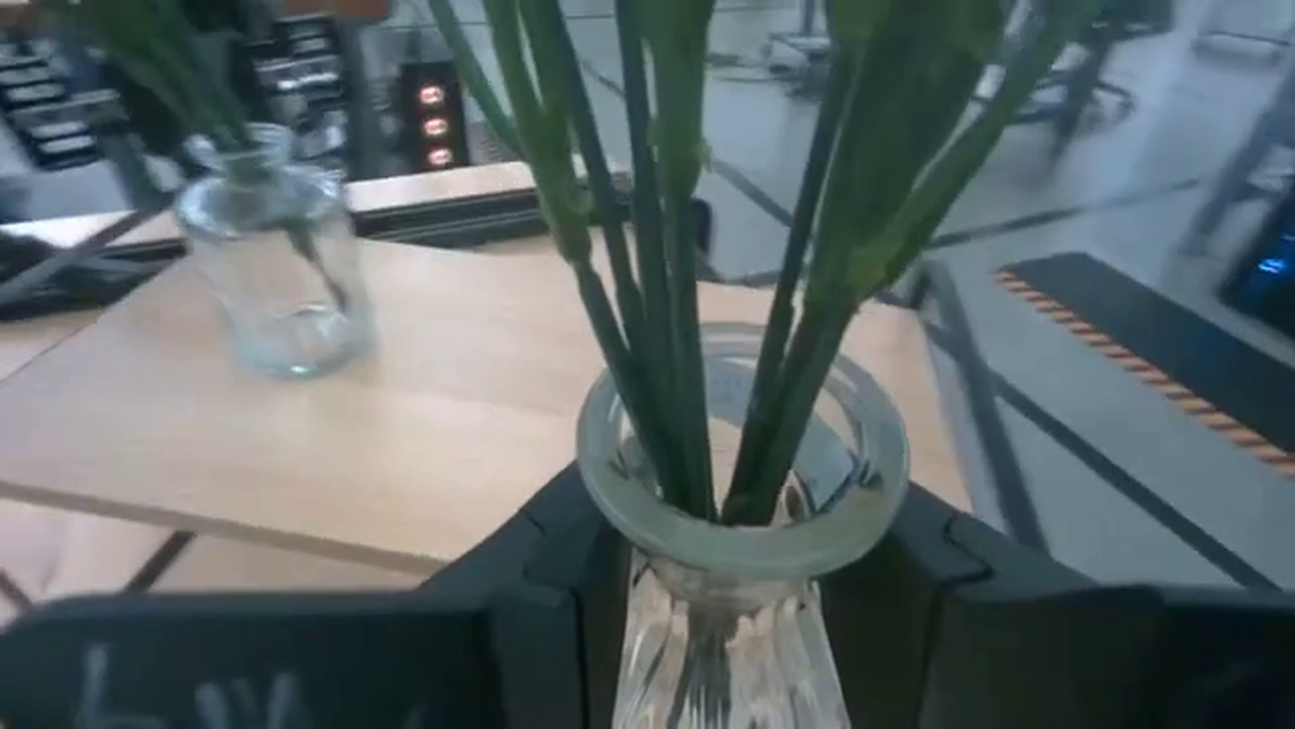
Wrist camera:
(1) How long is the vase at <264, 219>?
(A) 3.8 inches
(B) 1.8 inches
Solution: (A)
